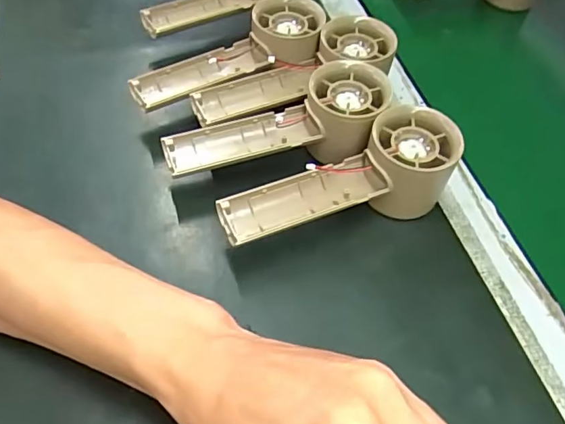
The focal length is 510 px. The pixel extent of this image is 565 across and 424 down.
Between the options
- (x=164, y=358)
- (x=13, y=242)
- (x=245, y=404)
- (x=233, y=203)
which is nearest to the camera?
(x=245, y=404)

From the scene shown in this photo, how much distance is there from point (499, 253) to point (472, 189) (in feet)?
0.180

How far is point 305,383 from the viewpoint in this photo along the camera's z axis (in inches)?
7.55

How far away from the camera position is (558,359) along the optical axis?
306mm

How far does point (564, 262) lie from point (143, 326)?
0.630 meters

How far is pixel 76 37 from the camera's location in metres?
0.443

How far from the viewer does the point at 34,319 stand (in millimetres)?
244

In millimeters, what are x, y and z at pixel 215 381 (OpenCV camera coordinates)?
(-27, 67, 208)

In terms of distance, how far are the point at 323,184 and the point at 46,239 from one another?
0.549ft

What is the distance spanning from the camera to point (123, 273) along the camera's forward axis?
254 mm

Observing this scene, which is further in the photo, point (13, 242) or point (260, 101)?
point (260, 101)

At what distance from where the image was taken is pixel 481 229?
0.354m

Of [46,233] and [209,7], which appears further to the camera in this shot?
[209,7]

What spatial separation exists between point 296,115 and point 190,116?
8.8 centimetres

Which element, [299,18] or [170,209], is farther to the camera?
[299,18]

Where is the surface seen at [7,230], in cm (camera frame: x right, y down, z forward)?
(-14.1, 0.9, 26.0)

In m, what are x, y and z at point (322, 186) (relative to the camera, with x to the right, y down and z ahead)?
(0.026, -0.017, 0.333)

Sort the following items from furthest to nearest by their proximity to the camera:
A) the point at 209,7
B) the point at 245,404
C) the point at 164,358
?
the point at 209,7, the point at 164,358, the point at 245,404

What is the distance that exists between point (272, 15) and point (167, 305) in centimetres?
26.1

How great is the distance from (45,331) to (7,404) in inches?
2.21

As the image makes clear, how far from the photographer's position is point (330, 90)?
1.165ft

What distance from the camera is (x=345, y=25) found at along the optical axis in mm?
394

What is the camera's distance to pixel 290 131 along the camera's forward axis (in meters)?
0.356
